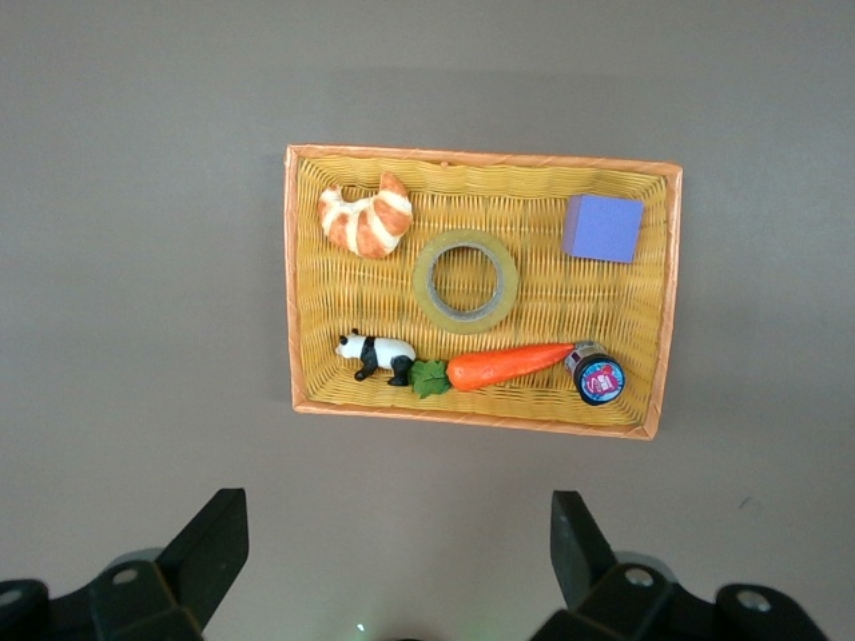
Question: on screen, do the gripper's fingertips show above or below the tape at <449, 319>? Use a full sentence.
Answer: In the frame, the gripper's fingertips are below the tape at <449, 319>.

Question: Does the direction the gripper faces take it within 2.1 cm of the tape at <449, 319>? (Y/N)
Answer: N

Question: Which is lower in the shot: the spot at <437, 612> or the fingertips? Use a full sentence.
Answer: The spot at <437, 612> is lower in the shot.

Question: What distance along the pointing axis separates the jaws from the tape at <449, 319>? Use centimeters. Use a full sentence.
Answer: Looking down the gripper's axis, the fingertips are behind the tape at <449, 319> by 41.2 cm.

